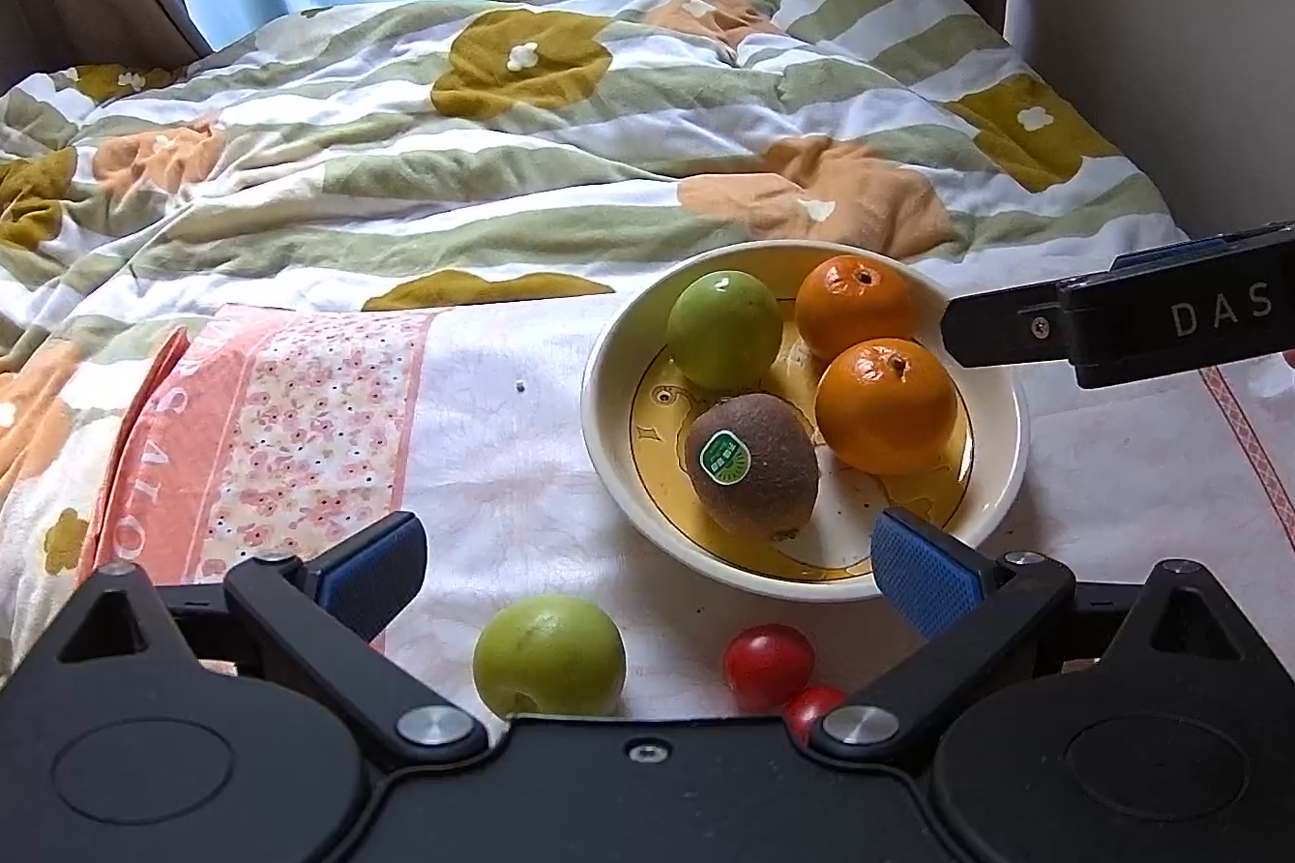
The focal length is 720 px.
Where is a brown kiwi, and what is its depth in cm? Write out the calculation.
Pixel: (753, 470)
Opposite edges: (723, 402), (786, 537)
Apparent size = sqrt((786 - 723)^2 + (537 - 402)^2) = 149 px
Real size: about 5.9 cm
Distance from the camera = focal length * real size / apparent size = 720 * 5.9 / 149 = 28.5 cm
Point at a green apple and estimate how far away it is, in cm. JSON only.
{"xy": [549, 654], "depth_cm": 22.4}
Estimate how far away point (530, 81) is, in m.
0.899
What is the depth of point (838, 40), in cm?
102.3
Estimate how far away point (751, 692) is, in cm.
23.7
